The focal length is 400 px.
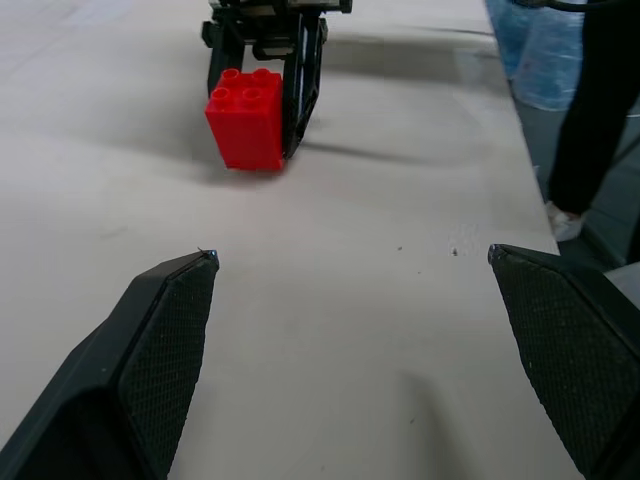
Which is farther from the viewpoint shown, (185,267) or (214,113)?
(214,113)

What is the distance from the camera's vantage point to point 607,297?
0.224ft

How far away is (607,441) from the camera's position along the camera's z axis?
6.2cm

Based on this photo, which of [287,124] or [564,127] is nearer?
[287,124]

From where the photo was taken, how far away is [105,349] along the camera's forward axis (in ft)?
0.20

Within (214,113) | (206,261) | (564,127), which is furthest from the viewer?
(564,127)

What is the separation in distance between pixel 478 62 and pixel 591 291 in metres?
0.30

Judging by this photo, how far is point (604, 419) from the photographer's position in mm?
63

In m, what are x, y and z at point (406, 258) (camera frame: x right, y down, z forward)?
(0.040, 0.008, 0.184)

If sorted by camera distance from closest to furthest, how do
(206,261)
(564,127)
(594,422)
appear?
1. (594,422)
2. (206,261)
3. (564,127)

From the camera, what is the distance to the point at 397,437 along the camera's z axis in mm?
133

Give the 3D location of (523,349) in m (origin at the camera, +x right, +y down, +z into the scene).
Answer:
(0.046, 0.024, 0.088)

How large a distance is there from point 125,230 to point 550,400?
0.19 meters

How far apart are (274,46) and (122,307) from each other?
0.20 metres

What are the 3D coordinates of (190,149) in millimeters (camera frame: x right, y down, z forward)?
(-78, -56, 237)

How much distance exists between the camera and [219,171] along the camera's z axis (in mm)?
225

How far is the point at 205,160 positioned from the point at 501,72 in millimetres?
227

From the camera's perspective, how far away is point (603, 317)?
0.211 feet

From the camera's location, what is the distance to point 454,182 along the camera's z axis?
21.9cm

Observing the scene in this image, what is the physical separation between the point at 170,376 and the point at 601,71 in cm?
120.4

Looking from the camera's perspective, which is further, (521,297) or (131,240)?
(131,240)

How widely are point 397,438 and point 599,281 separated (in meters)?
0.09

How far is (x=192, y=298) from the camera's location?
0.273 feet
